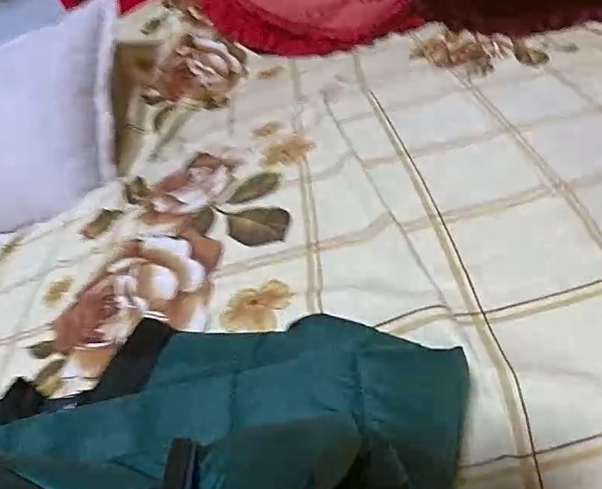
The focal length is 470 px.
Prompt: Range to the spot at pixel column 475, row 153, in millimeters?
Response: Depth: 390 millimeters.

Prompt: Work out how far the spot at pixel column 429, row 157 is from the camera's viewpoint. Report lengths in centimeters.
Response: The spot at pixel column 429, row 157 sits about 40.6 centimeters away.

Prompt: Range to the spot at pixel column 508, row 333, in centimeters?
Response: The camera is 25.6 centimeters from the spot at pixel column 508, row 333.

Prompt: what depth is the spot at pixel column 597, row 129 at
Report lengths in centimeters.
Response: That's 36.8 centimeters.

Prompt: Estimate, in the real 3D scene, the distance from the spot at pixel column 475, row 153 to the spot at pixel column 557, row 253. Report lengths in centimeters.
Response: Just about 13.4 centimeters.

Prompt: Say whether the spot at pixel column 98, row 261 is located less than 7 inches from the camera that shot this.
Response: No.

